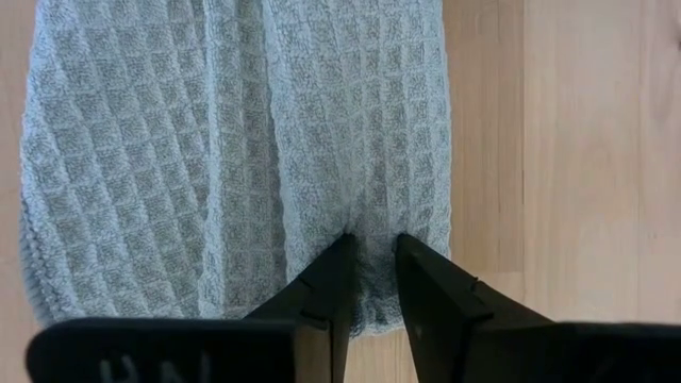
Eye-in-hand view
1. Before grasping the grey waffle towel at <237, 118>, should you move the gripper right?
No.
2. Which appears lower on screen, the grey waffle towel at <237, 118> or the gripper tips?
The gripper tips.
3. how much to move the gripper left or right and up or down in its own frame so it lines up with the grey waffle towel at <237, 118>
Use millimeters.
41 mm left, 42 mm up.
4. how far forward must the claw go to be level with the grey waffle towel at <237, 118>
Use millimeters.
Approximately 6 mm.
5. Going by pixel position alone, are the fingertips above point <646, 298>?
Yes.
